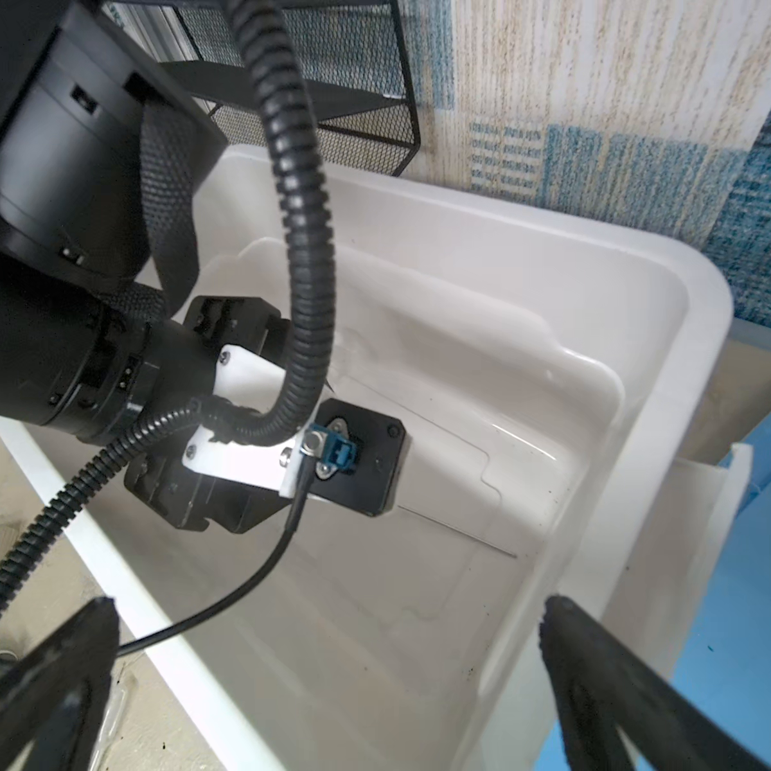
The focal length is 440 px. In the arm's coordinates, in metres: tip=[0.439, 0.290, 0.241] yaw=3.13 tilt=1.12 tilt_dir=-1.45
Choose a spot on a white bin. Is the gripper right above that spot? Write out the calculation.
White bin: pixel (532, 330)
Spot straight below the gripper: (425, 685)
Gap right in the picture ≈ 0.091 m
Gap up in the picture ≈ 0.148 m
Picture right, in the arm's axes = (cos(yaw), sin(yaw)) = (cos(3.13), sin(3.13)) = (-1.000, 0.012)
Picture up, in the arm's axes = (-sin(yaw), cos(yaw)) = (-0.012, -1.000)
Move = gap right × picture right + gap up × picture up = 0.091 × (-1.000, 0.012) + 0.148 × (-0.012, -1.000) = (-0.093, -0.147) m
Target = tip + move = (0.439, 0.290) + (-0.093, -0.147) = (0.346, 0.143) m
Length of the move = √((-0.093)² + (-0.147)²) = 0.174 m
Lined up (within 0.02 m)? 0.174 ≥ 0.02, so no
